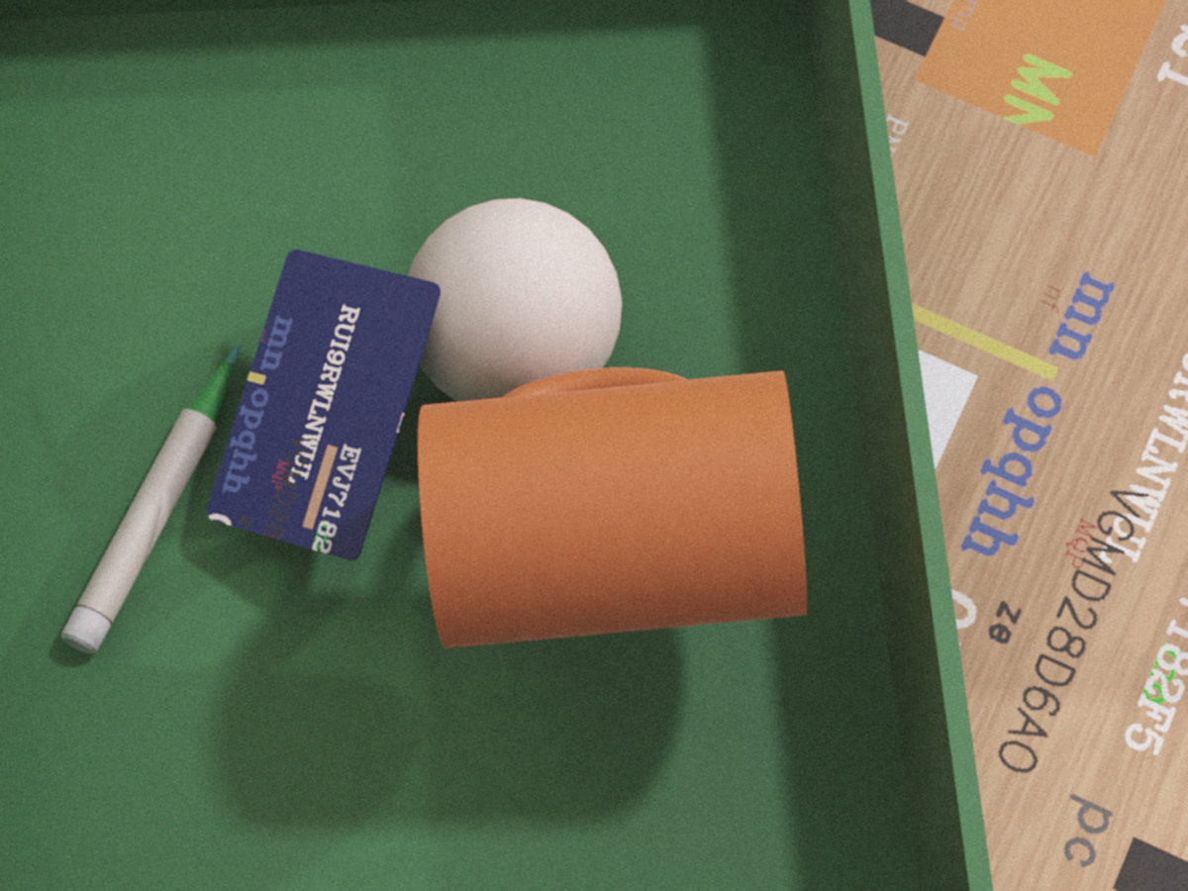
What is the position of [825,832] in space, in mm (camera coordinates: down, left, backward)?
(115, -69, -778)

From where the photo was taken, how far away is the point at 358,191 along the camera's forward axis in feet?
2.80

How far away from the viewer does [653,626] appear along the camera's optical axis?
28.13 inches

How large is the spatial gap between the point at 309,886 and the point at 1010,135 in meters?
0.34

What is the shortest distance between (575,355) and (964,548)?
0.458ft

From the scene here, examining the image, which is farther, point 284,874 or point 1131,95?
point 1131,95

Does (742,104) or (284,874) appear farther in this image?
(742,104)

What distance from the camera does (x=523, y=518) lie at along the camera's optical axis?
2.270 feet

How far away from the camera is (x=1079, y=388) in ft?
2.76

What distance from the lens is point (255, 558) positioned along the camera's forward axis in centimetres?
80.3

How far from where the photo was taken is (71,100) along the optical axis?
33.89 inches

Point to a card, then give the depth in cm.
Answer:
(324, 403), 78.3 cm

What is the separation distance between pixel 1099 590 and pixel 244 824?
272mm

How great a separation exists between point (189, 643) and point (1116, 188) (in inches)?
13.30

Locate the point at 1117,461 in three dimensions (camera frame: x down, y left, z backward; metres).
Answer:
(0.005, -0.166, -0.831)

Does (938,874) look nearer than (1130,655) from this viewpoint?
Yes

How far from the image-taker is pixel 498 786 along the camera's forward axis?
779mm

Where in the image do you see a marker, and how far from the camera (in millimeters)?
[148,515], 795 millimeters

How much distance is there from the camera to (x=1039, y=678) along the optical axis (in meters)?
0.80
